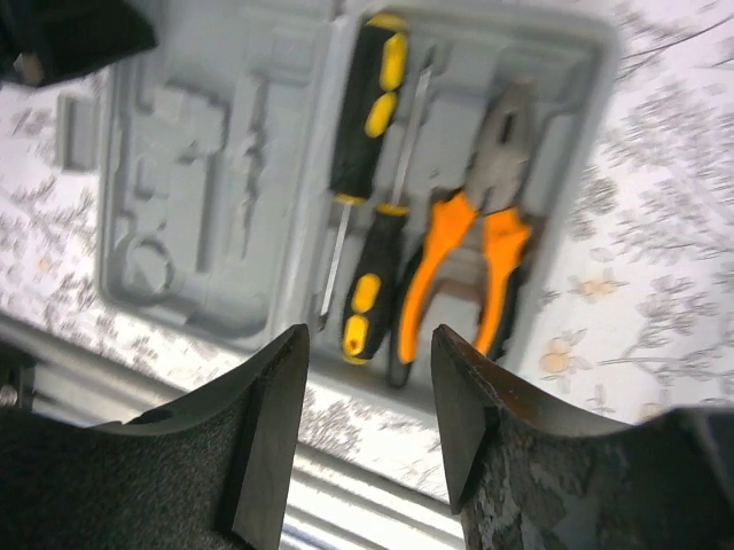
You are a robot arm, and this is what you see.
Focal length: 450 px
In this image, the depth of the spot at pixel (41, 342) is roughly 33 cm.
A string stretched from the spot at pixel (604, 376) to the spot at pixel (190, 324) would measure 23 cm.
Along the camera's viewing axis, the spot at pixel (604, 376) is 23 cm out.
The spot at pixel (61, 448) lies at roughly 4 cm from the camera.
